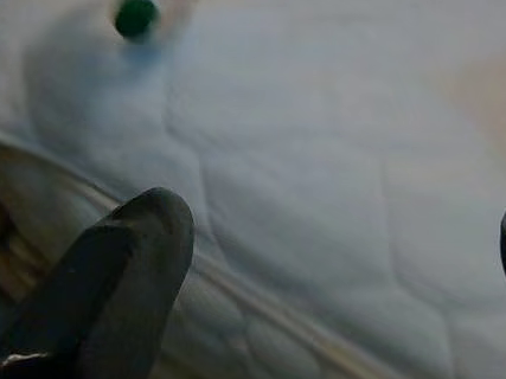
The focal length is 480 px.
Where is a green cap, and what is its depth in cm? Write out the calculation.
Position in the image: (136, 13)
Edge pixels: (119, 6), (150, 27)
Apparent size = sqrt((150 - 119)^2 + (27 - 6)^2) = 37 px
True size ≈ 2.8 cm
Depth = focal length * true size / apparent size = 480 * 2.8 / 37 = 36.3 cm
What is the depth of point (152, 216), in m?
0.09
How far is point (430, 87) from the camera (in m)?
0.36
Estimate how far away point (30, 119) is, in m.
0.41
